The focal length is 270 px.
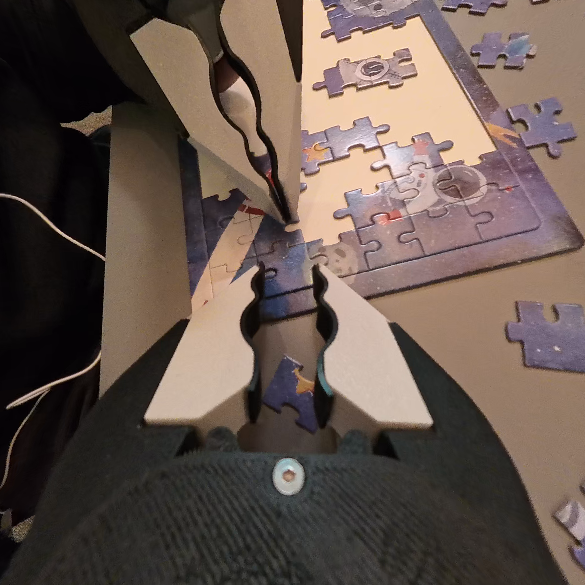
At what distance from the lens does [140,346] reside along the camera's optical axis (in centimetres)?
16.4

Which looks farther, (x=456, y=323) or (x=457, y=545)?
(x=456, y=323)

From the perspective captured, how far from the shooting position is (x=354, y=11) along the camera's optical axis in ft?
0.704

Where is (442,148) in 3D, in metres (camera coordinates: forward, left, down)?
(0.168, -0.094, -0.090)

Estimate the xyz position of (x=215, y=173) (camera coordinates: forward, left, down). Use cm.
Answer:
(19.3, 5.6, -8.7)

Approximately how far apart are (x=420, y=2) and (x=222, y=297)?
0.277 metres

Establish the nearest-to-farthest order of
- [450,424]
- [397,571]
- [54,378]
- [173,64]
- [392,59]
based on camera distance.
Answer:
[397,571], [450,424], [173,64], [392,59], [54,378]

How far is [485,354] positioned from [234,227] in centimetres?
15.8

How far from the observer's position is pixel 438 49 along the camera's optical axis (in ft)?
0.627

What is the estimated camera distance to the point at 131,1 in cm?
10.5

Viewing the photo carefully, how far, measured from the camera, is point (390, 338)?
8.6 centimetres

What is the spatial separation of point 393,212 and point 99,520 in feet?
0.564

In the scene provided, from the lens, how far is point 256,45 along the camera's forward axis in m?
0.115

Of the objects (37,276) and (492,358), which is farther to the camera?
(37,276)

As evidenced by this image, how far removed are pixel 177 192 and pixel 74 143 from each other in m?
0.142

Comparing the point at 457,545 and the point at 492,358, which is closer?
the point at 457,545

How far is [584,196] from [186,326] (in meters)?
0.211

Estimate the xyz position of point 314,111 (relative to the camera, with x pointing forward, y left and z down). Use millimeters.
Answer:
(194, -16, -131)

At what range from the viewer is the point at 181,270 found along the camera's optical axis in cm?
17.5

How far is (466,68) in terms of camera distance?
18.1 centimetres

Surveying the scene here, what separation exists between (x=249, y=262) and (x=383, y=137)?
0.121m

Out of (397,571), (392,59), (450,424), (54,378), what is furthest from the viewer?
(54,378)

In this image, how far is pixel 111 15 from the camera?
10.6 cm
